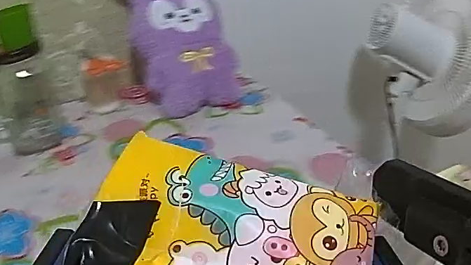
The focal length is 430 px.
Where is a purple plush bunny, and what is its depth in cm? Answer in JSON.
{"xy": [175, 22], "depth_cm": 58.2}
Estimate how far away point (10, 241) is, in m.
0.39
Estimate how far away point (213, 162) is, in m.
0.11
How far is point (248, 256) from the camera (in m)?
0.10
